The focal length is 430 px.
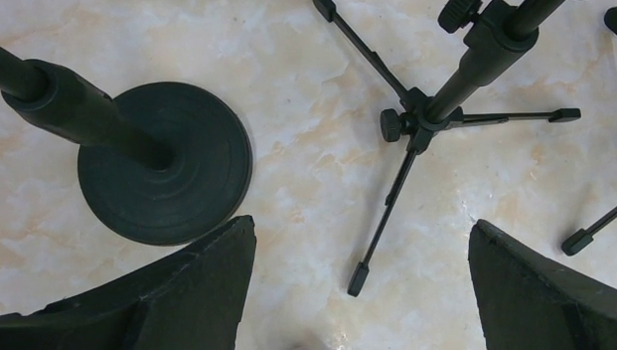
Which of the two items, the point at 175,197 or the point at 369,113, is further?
the point at 369,113

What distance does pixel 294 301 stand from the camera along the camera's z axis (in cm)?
29.1

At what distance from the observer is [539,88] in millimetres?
312

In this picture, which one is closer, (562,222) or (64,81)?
(64,81)

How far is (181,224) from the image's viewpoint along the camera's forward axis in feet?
0.94

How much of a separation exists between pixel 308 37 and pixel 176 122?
112 mm

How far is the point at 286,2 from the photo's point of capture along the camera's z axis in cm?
32.2

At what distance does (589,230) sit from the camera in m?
0.28

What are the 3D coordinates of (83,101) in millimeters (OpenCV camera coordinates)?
(-83, -27, 169)

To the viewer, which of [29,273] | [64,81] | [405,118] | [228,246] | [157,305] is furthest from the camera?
[29,273]

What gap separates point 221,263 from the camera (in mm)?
119

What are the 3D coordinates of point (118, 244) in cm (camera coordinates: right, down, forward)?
(-12.3, 4.5, 29.7)

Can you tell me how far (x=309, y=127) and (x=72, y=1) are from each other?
190mm

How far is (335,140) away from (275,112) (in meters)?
0.05

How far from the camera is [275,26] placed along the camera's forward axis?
319 millimetres

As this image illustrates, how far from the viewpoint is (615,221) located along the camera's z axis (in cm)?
29.7

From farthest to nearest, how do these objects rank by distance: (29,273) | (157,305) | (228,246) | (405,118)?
(29,273)
(405,118)
(228,246)
(157,305)

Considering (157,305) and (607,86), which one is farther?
(607,86)

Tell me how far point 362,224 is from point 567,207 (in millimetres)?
155

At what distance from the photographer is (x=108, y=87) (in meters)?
0.31

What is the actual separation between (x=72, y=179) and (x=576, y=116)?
0.36 meters

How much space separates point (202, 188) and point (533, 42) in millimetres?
211

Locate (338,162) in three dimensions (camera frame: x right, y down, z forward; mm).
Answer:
(22, -9, 304)
